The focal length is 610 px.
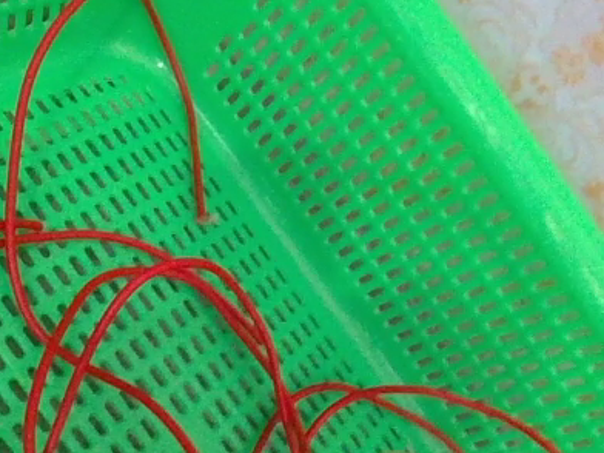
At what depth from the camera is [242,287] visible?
0.237 meters

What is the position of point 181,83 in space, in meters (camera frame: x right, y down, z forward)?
(-0.051, -0.059, 0.253)

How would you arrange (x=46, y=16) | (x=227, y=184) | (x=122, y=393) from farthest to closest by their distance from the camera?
(x=227, y=184), (x=46, y=16), (x=122, y=393)

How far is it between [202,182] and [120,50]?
0.062m

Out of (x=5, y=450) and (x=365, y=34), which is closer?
(x=5, y=450)

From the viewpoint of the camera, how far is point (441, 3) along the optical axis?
0.246 m

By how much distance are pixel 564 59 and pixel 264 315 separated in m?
0.143

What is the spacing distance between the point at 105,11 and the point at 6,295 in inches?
4.37

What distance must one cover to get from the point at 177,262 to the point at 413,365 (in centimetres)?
11.9

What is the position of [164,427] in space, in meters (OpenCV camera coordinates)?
(-0.046, 0.067, 0.196)

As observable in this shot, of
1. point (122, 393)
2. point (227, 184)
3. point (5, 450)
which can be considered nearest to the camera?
point (5, 450)

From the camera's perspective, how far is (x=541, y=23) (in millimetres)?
229

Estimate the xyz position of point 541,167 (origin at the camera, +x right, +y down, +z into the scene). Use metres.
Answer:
(0.081, -0.020, 0.216)

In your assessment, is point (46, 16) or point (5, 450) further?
point (46, 16)

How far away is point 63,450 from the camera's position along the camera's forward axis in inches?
6.97

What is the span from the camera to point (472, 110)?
0.705 ft

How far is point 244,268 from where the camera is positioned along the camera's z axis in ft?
0.801

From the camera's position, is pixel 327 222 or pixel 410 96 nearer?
pixel 410 96

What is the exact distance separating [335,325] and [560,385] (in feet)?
0.289

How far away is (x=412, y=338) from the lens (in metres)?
0.257

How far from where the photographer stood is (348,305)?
262mm

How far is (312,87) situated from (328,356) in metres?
0.108

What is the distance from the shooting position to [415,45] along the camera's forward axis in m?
0.215
